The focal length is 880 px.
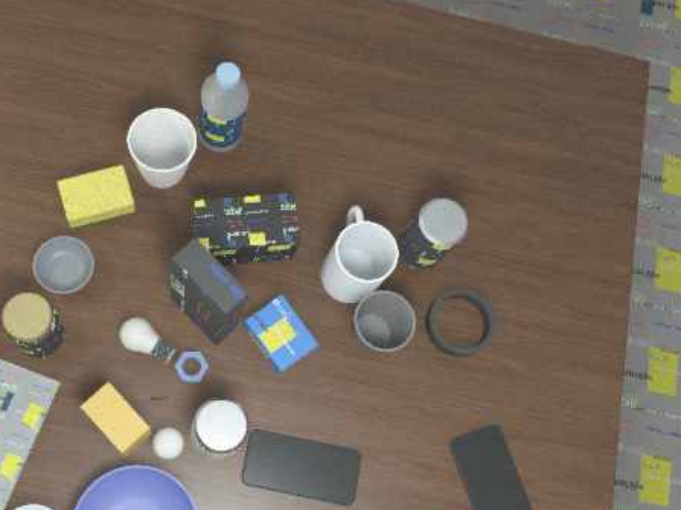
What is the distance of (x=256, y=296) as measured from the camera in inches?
47.09

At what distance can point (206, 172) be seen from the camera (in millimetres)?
1233

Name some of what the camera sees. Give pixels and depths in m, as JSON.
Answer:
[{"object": "box", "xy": [281, 334], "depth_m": 1.160}, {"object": "phone", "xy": [302, 468], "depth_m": 1.135}, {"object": "nut", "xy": [198, 360], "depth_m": 1.136}]

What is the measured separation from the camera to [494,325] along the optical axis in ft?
4.01

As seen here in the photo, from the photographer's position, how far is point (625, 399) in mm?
2027

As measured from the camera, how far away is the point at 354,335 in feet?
3.84

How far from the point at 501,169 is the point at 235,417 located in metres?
0.56

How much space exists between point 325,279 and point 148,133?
0.31m

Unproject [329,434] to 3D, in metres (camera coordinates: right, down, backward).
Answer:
(-0.015, 0.237, -1.162)

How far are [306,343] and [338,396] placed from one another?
0.09 m

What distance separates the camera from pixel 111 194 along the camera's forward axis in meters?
1.16

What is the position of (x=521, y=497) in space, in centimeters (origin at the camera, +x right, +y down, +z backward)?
(23.6, 31.8, -117.9)

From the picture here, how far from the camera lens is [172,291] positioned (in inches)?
44.16

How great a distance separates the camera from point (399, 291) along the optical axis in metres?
1.24

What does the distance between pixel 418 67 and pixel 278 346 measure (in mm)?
486
